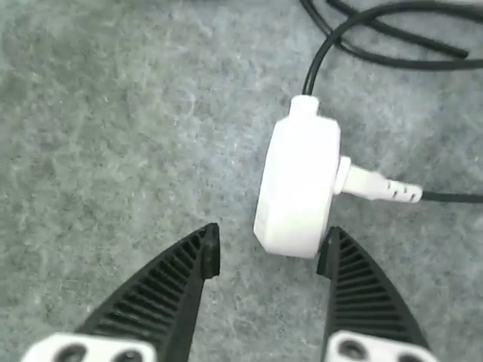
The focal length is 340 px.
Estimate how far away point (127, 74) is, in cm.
14.5
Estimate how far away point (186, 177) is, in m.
0.145
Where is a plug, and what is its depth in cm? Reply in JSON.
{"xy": [373, 183], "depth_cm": 12.8}
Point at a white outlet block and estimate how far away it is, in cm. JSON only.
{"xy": [298, 189], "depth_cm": 11.9}
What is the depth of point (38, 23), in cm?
14.6
